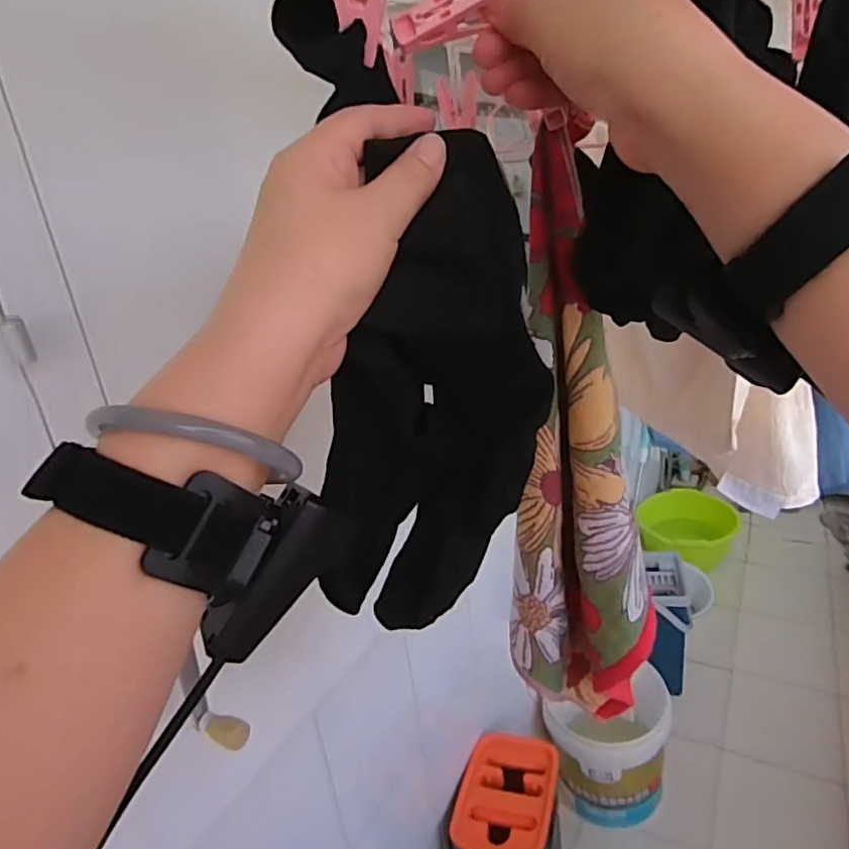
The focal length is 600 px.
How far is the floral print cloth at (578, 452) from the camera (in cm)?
40.7
